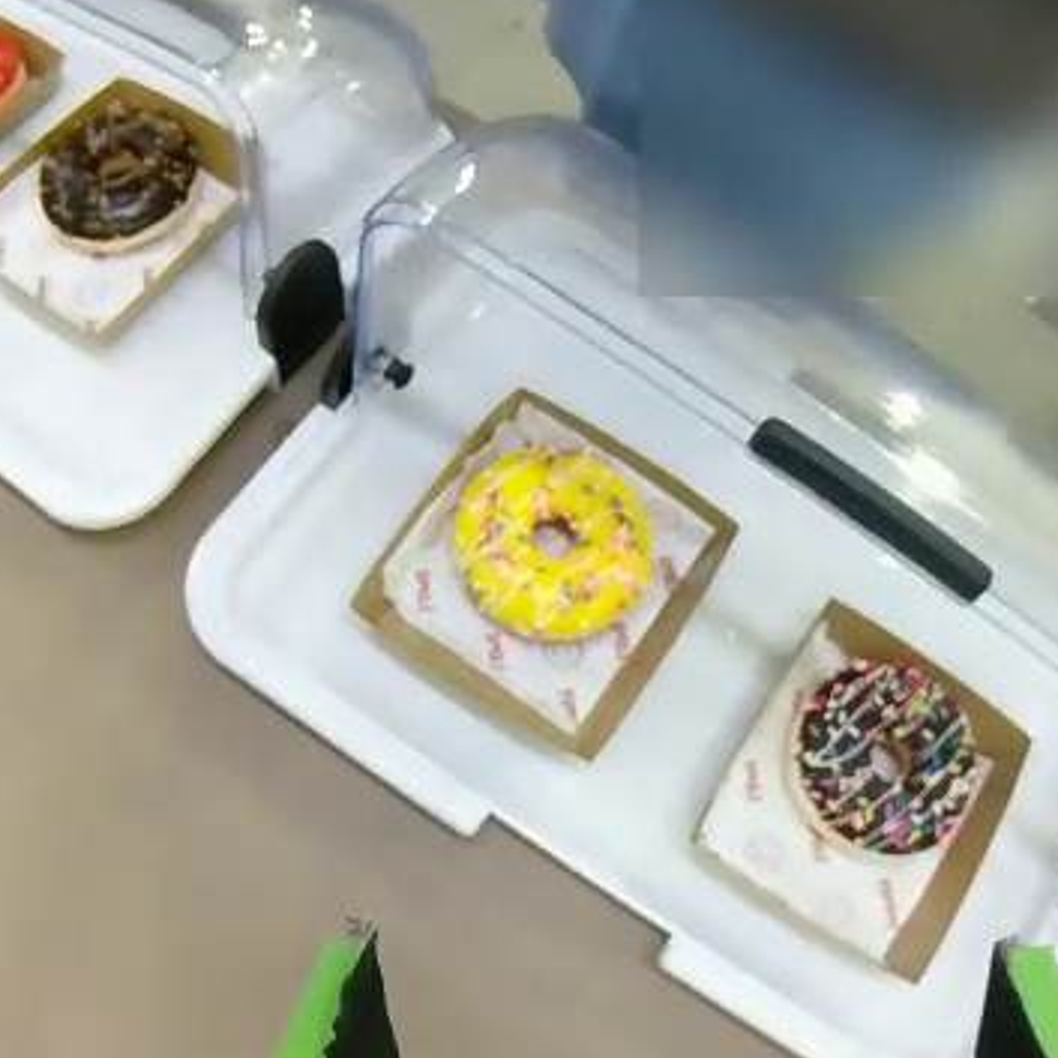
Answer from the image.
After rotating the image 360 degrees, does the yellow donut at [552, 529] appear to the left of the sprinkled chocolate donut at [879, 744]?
yes
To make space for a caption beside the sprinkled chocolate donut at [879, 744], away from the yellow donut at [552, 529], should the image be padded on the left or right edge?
right
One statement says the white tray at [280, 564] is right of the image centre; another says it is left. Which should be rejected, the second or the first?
the first
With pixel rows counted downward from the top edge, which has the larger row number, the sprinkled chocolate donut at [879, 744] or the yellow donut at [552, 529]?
the sprinkled chocolate donut
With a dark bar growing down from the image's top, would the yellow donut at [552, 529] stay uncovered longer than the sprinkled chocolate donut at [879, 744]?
no
